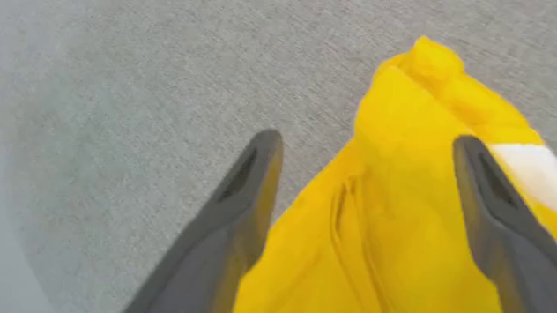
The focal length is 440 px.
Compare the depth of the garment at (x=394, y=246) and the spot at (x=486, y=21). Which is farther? the spot at (x=486, y=21)
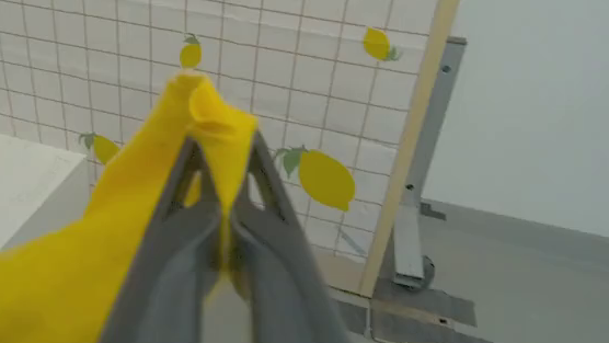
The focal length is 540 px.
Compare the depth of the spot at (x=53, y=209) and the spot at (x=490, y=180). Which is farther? the spot at (x=490, y=180)
